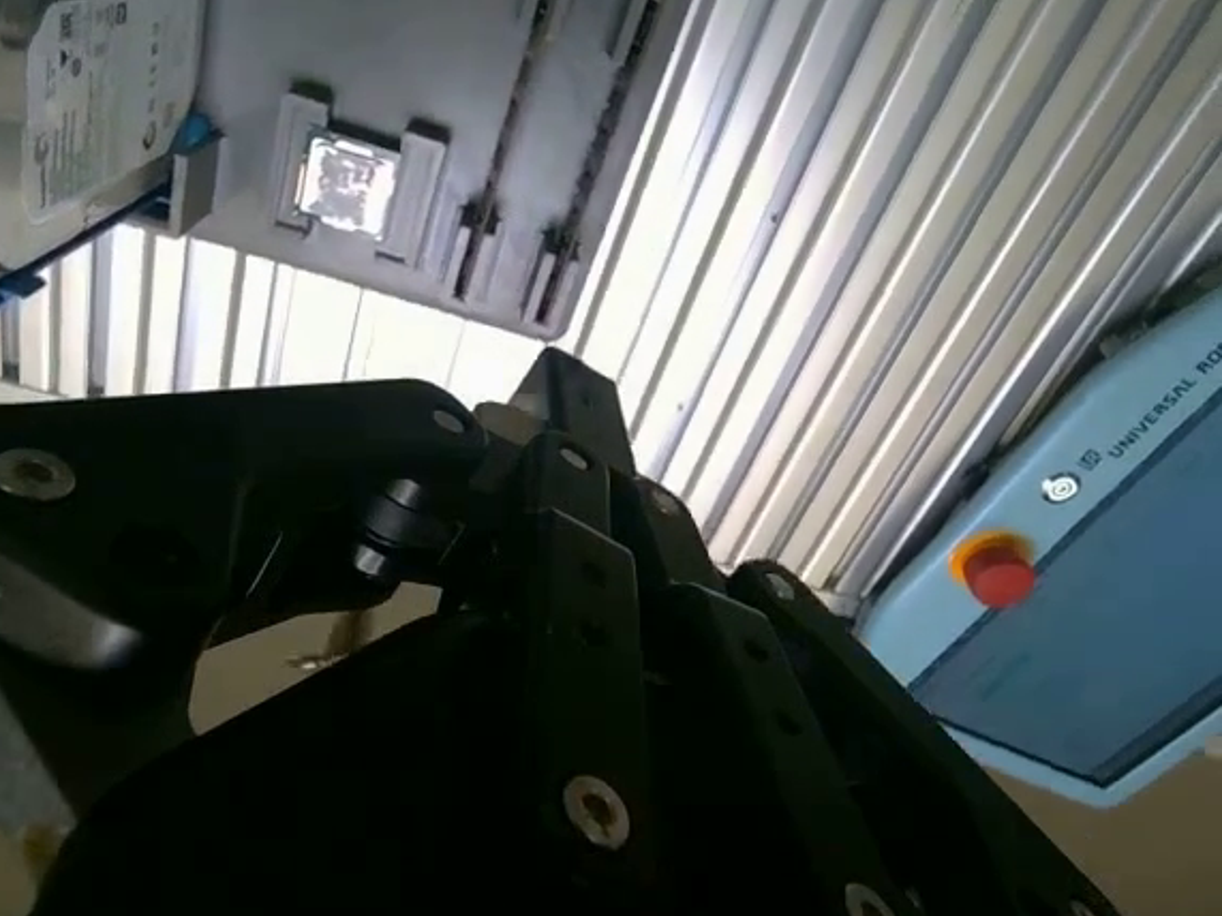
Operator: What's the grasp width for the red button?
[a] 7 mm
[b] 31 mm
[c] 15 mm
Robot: [b]
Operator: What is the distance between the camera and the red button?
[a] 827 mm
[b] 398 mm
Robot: [b]
